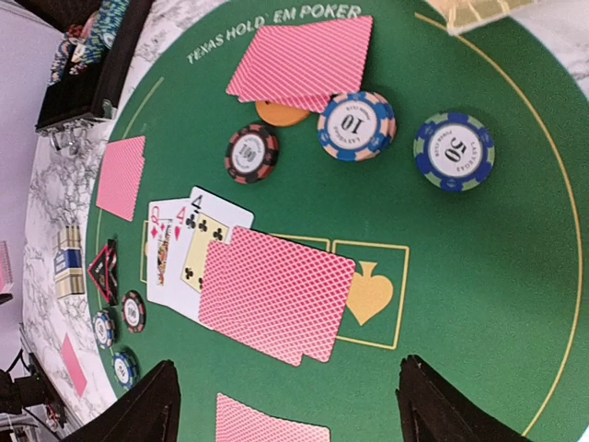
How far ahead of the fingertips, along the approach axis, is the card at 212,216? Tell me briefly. Around 14.2 cm to go.
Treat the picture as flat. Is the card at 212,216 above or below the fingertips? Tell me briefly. The card at 212,216 appears above the fingertips in the picture.
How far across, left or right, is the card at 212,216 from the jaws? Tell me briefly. Close to 5.4 cm to the left.
